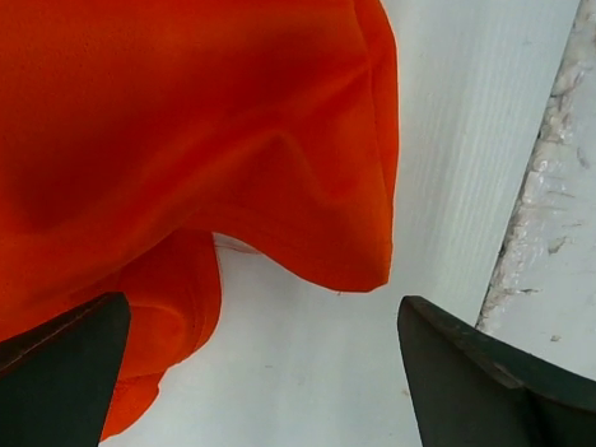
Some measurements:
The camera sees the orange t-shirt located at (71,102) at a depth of 132 millimeters.
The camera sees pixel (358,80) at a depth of 167 millimeters.
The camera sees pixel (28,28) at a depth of 124 millimeters.
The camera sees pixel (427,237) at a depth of 223 millimeters.
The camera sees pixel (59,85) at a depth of 129 millimeters.
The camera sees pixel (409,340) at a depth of 137 millimeters.
